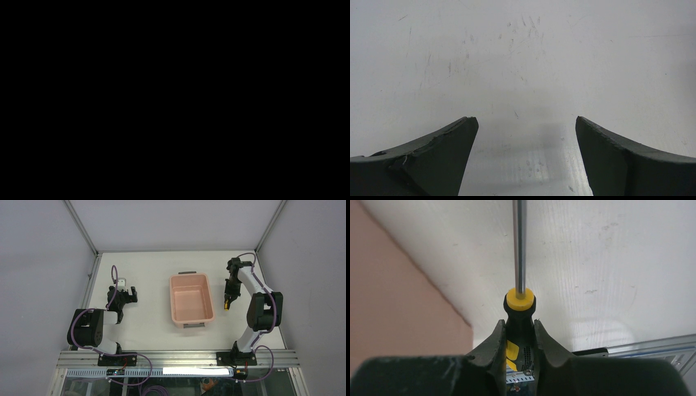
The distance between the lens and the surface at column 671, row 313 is 30.3 cm.
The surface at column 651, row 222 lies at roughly 19.3 cm from the camera.
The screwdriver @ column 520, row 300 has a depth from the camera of 11.2 cm.
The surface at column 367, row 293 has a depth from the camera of 14.0 cm.
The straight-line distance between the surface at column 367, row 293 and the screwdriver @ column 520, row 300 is 12.6 cm.
